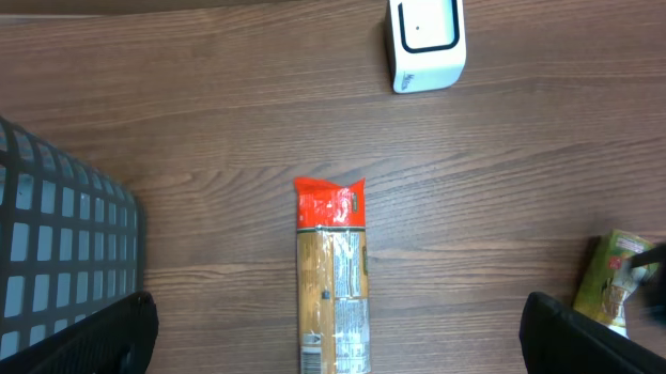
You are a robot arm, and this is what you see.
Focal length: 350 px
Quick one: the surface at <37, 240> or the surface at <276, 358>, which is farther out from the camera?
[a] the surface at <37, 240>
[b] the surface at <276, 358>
b
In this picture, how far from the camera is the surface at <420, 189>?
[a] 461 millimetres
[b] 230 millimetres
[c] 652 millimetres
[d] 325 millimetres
a
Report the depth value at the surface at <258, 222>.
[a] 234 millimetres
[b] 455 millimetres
b
